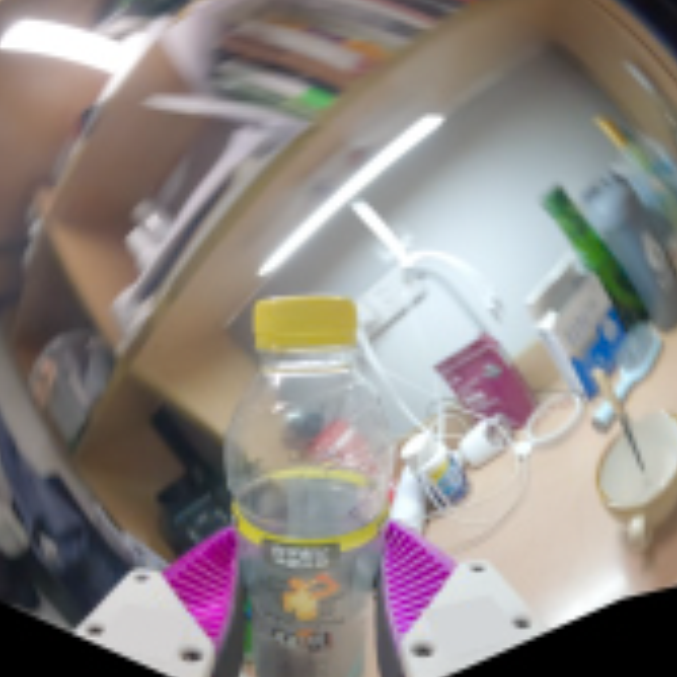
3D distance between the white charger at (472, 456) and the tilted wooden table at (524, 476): 0.111m
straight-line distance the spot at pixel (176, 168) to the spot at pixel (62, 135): 0.309m
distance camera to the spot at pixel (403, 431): 0.731m
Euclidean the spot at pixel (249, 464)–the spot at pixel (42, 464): 0.836m
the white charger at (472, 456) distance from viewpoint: 0.492m
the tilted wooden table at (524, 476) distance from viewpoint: 0.388m
